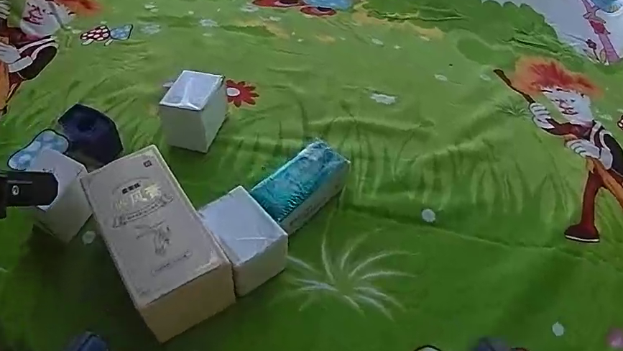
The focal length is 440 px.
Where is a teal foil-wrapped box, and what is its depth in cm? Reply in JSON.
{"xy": [308, 180], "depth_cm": 27.4}
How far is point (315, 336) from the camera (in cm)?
24.3
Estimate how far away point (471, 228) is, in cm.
28.9
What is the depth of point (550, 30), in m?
0.46
